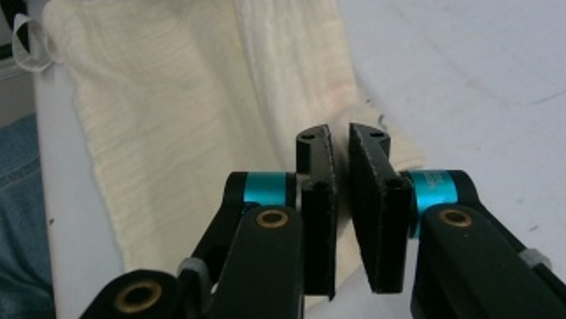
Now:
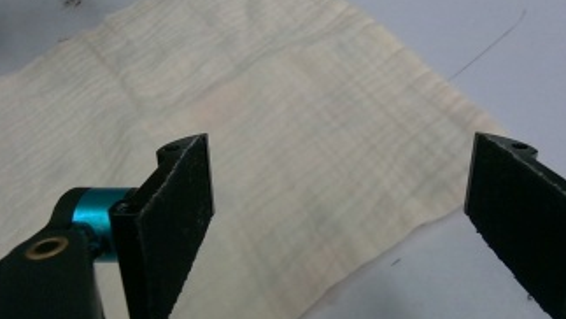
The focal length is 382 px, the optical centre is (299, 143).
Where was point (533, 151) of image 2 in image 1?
on the gripper
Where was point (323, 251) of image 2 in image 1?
hidden
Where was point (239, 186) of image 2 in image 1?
hidden
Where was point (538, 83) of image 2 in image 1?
out of view
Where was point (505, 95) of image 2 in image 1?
out of view
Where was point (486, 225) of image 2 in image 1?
on the gripper
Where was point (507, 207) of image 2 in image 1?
on the gripper
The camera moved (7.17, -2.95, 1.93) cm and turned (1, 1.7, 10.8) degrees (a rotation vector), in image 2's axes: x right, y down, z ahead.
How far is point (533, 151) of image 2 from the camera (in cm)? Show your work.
Match in image 1: it moves with the camera, so can't triangulate
Estimated depth ~ 8.8 cm
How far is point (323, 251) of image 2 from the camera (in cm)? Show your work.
Match in image 1: hidden, so can't triangulate
Estimated depth ~ 17.5 cm
